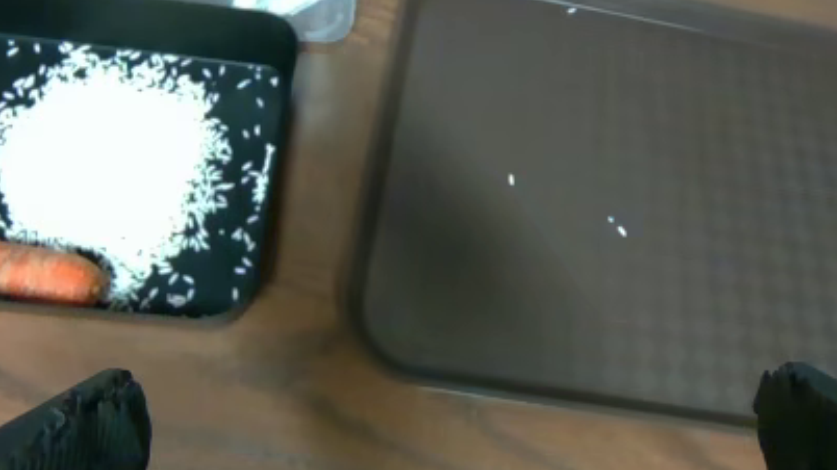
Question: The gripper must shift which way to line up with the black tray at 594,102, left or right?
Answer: right

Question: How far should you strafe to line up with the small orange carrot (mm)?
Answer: left by 214mm

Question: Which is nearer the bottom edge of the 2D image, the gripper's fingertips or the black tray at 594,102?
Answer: the gripper's fingertips

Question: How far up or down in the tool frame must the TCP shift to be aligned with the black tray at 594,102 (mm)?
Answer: down by 90mm

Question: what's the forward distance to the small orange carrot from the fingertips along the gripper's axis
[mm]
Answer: around 199mm

